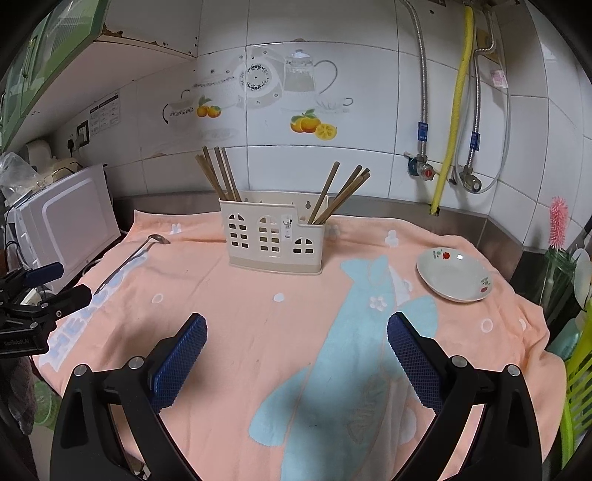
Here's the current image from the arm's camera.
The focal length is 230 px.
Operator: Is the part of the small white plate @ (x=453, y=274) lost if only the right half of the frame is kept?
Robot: No
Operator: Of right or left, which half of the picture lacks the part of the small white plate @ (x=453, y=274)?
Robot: Left
